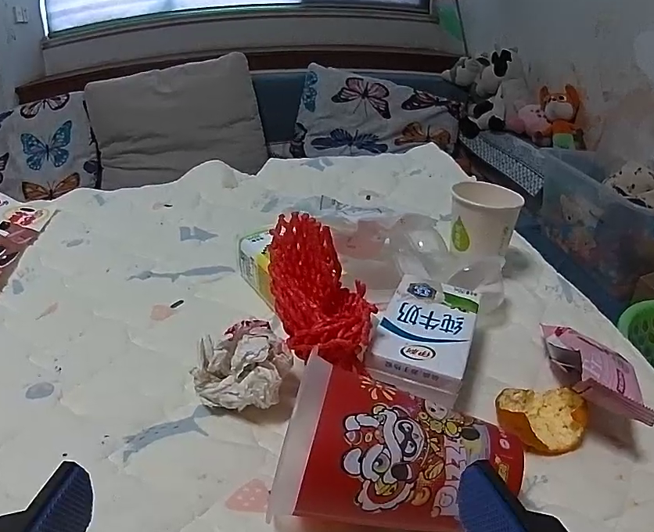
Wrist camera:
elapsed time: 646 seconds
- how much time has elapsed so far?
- 646 seconds have elapsed.
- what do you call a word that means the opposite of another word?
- an antonym
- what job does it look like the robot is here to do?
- probably clearing up trash
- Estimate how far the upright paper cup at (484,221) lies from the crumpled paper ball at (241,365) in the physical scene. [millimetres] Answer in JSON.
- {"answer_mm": 255}
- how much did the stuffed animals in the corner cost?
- i can't tell their price from a photo.
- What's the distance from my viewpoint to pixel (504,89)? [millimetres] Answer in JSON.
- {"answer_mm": 1634}
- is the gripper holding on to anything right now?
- no, it looks empty
